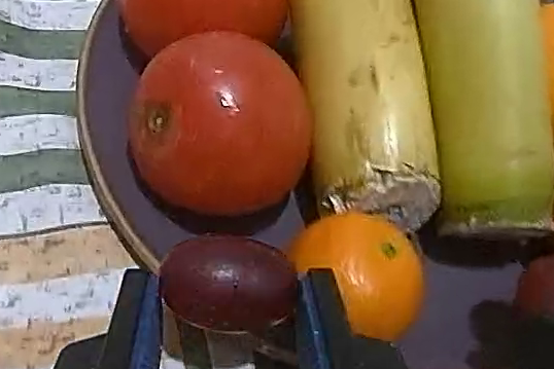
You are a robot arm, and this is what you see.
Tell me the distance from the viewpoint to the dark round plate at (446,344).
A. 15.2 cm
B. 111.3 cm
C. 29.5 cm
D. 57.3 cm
A. 15.2 cm
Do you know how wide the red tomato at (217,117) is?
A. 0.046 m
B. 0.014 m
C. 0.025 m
A. 0.046 m
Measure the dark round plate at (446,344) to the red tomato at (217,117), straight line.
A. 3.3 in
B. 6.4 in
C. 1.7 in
A. 3.3 in
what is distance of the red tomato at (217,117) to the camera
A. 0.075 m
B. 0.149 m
B. 0.149 m
